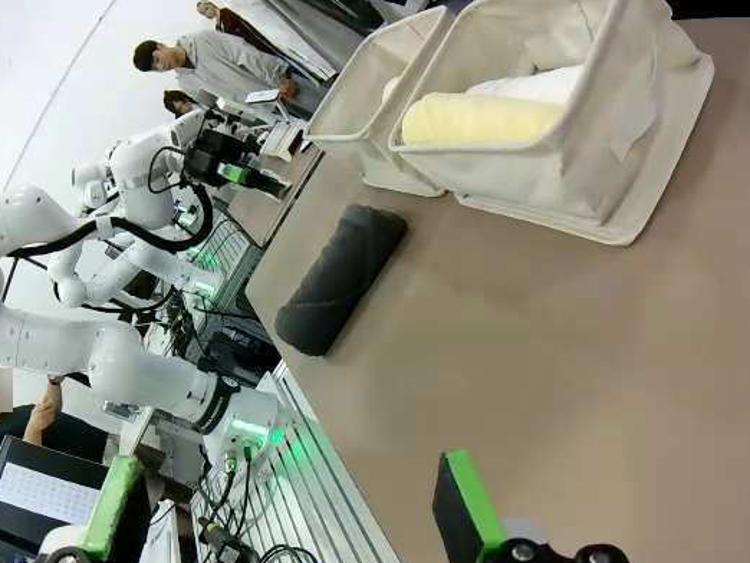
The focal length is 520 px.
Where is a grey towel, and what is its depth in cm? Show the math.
Location: (342, 277)
Endpoints: (293, 346), (384, 210)
Size in pixels = √((384 - 293)² + (346 - 210)²) = 164 px
Real size ≈ 21.3 cm
Depth = focal length · real size / size in pixels = 520 · 21.3 / 164 = 67.5 cm
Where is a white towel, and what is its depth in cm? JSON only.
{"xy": [533, 84], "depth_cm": 42.4}
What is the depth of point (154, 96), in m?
4.726
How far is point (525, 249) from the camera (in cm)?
45.9
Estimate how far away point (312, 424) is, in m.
0.962
